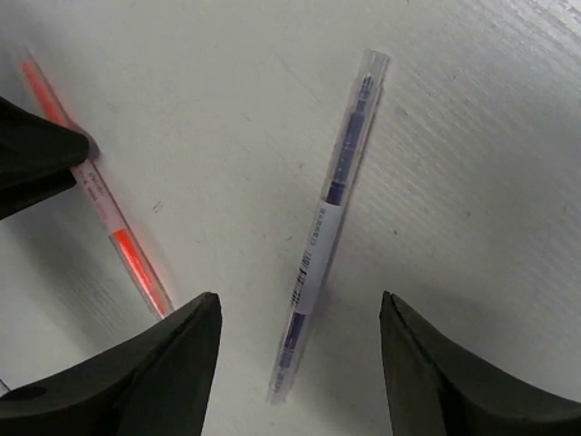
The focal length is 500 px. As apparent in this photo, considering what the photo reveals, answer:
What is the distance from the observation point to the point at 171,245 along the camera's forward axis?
23.3 cm

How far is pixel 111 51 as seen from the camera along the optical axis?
0.22 meters

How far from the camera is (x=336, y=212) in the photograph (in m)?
0.19

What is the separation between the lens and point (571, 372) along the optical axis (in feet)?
0.52

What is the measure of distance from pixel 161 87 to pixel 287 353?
12.5cm

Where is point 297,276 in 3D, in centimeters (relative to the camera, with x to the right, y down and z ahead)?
(0.3, 2.4, 20.3)

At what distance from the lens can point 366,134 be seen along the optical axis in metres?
0.17

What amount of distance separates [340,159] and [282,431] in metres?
0.13

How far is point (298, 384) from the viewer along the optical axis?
0.708ft

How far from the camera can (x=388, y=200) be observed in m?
0.18

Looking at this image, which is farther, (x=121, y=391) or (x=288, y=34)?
(x=288, y=34)

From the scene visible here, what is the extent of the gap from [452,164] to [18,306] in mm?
273

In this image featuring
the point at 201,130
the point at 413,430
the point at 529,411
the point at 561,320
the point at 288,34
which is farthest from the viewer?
the point at 201,130

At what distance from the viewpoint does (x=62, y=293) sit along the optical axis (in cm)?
28.2

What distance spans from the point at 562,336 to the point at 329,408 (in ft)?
0.33

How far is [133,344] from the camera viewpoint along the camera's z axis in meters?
0.10

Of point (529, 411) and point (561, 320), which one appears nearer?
point (529, 411)

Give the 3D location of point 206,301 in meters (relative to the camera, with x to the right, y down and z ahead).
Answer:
(-0.023, 0.023, 0.138)

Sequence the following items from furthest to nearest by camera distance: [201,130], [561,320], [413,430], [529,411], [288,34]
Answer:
1. [201,130]
2. [288,34]
3. [561,320]
4. [413,430]
5. [529,411]

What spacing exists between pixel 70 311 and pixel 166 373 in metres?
0.21

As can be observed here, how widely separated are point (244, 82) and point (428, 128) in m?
0.07

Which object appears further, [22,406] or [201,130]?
[201,130]

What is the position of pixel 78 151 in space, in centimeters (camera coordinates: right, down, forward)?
(-9.6, -3.0, 23.2)
